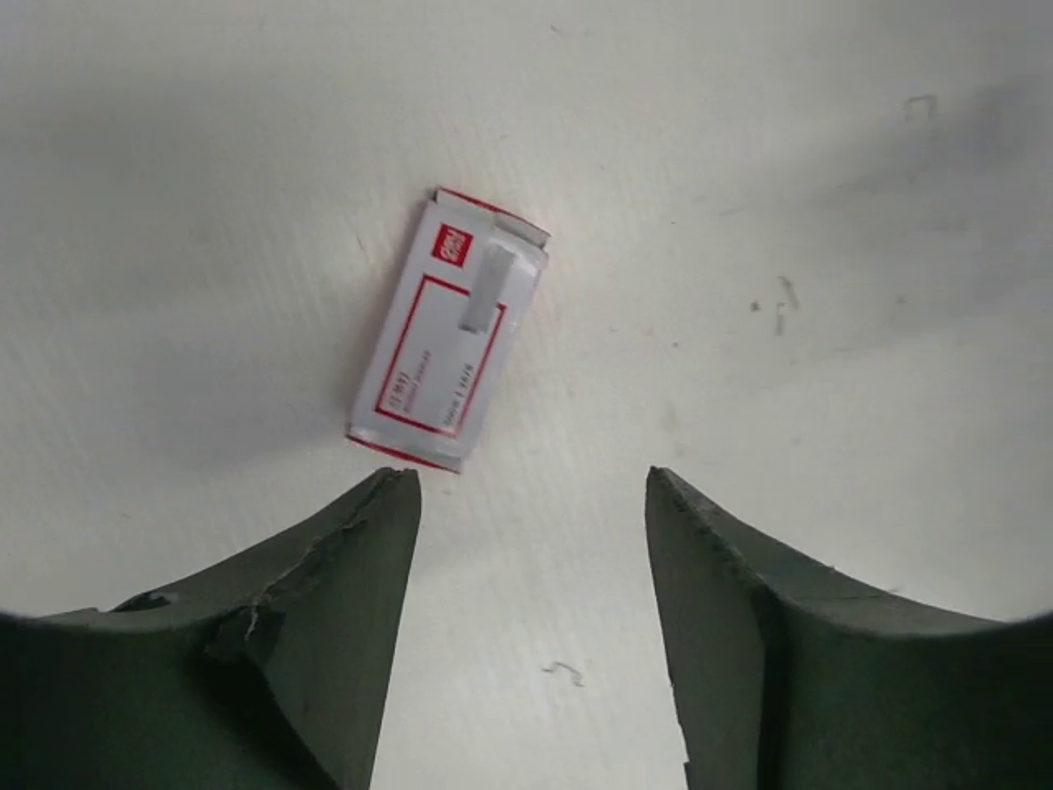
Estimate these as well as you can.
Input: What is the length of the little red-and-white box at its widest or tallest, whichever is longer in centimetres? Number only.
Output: 8.1
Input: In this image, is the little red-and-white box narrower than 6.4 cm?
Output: yes
